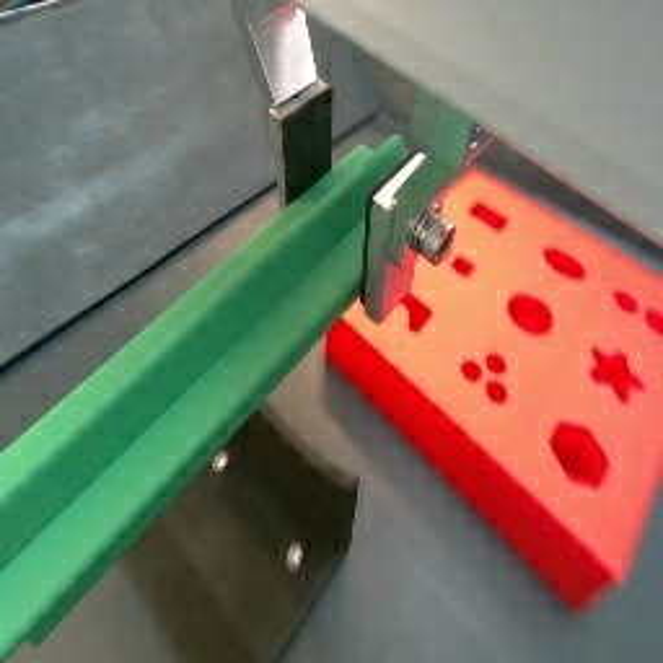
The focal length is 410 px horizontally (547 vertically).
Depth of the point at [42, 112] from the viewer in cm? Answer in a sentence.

The picture puts the point at [42, 112] at a depth of 37.2 cm.

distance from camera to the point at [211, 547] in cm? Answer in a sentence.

In camera coordinates, the point at [211, 547] has a depth of 26.6 cm.

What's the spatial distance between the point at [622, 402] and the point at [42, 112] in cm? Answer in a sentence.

As the crow flies, the point at [622, 402] to the point at [42, 112] is 51.7 cm.

